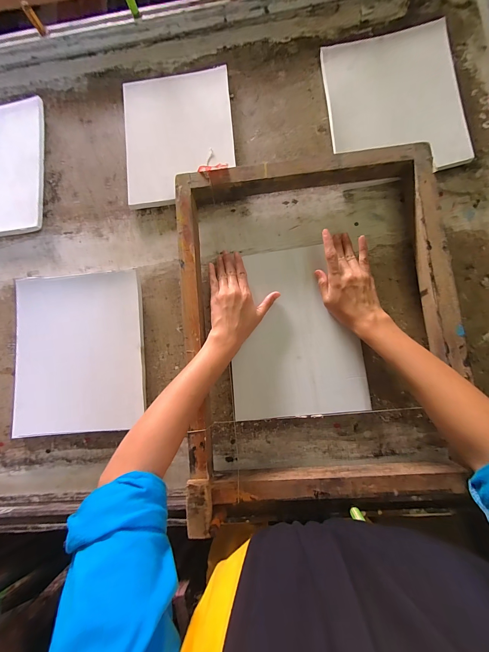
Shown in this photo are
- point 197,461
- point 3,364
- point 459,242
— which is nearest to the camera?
point 197,461

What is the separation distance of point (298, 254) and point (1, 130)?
0.65 metres

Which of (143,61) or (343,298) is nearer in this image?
(343,298)

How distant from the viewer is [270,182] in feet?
1.40

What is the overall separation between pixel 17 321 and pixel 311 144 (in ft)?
2.02

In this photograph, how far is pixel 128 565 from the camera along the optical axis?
0.20 m

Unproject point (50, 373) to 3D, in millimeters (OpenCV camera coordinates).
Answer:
(-332, 81, 449)

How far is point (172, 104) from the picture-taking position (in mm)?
498

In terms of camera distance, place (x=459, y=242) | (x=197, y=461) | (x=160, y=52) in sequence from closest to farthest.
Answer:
1. (x=197, y=461)
2. (x=459, y=242)
3. (x=160, y=52)

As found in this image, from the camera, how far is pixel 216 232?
470 mm

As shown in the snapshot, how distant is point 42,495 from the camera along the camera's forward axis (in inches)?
17.43

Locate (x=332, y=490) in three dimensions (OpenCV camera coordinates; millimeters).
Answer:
(119, 223, 356)

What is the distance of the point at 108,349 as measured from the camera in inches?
17.56

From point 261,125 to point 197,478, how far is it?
1.994ft

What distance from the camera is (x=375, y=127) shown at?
45.0 cm

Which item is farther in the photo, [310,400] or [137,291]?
[137,291]

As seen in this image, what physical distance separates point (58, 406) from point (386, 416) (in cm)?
53.9

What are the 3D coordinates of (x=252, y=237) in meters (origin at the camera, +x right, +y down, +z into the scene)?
(0.013, -0.156, 0.465)

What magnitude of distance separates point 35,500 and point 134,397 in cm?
24.6

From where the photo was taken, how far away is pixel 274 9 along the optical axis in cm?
49.9

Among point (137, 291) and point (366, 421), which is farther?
point (137, 291)

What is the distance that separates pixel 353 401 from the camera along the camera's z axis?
400mm

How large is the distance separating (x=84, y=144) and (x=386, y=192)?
579 millimetres
